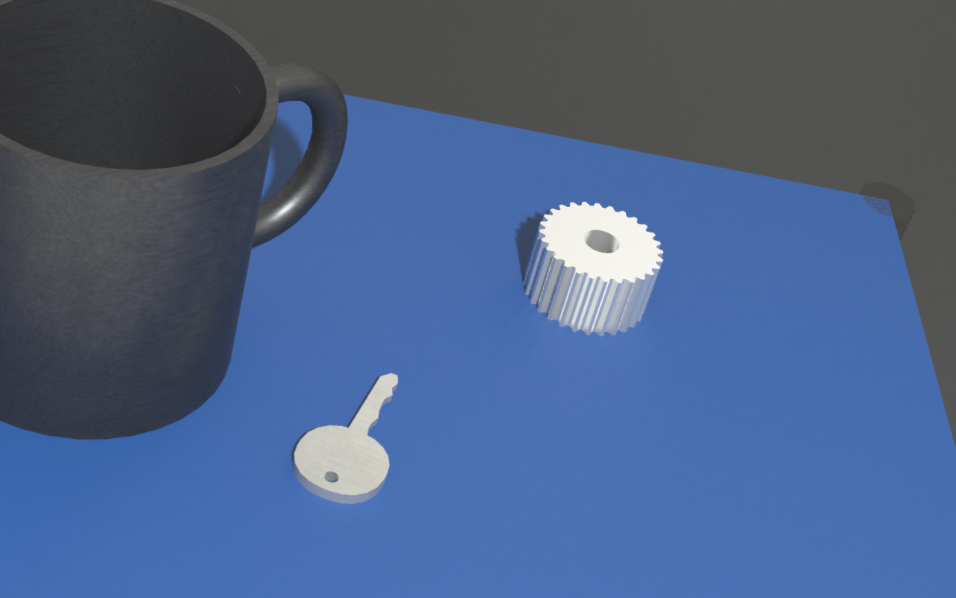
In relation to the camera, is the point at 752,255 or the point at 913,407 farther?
the point at 752,255

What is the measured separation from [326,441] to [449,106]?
0.84m

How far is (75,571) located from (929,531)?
23.5 cm

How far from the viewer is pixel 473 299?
56.0 cm

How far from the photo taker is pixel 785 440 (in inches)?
21.36

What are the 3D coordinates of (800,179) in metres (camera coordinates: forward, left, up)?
(1.056, -0.180, 0.067)

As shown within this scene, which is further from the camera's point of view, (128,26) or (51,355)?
(128,26)

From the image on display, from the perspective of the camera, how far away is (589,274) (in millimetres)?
548

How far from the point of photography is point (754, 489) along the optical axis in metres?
0.52

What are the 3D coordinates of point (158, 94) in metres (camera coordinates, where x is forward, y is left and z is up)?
(0.506, 0.086, 0.055)

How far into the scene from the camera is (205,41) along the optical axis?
0.49 m

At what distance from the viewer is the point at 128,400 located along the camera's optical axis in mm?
477

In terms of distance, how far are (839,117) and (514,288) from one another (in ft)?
1.63

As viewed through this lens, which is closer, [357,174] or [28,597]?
[28,597]

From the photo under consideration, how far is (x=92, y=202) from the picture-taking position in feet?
1.42

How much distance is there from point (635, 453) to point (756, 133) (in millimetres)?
580

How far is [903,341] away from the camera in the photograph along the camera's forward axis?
592 mm
